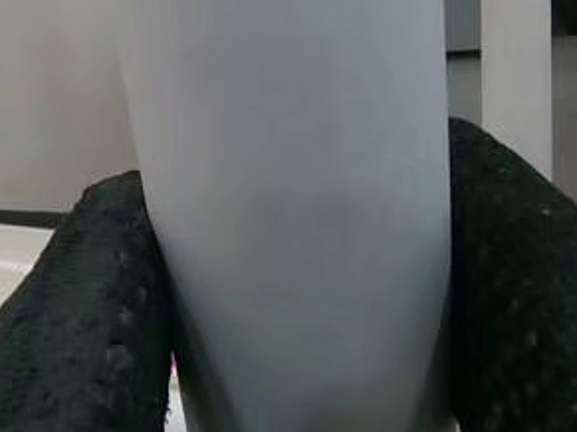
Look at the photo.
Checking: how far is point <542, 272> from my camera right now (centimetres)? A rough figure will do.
Around 7 cm.
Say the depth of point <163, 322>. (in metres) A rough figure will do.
I'd say 0.08 m.
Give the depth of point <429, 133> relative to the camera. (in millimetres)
I'd estimate 73 mm.
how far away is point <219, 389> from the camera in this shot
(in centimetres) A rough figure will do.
Looks like 8 cm.
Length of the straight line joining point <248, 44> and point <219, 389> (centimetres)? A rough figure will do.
Around 4 cm.
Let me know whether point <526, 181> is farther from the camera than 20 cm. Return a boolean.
False
